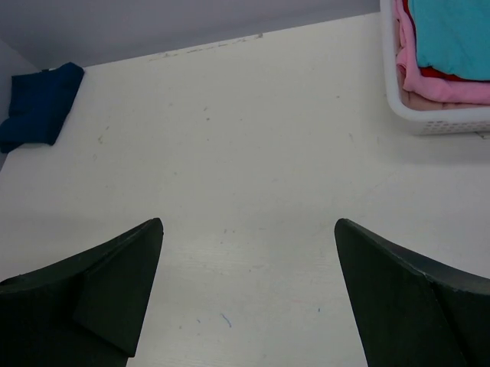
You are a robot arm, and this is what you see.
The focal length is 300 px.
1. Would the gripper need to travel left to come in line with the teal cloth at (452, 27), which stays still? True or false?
False.
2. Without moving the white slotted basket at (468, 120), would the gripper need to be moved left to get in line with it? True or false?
False.
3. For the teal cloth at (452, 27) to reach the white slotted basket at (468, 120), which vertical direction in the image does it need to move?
down
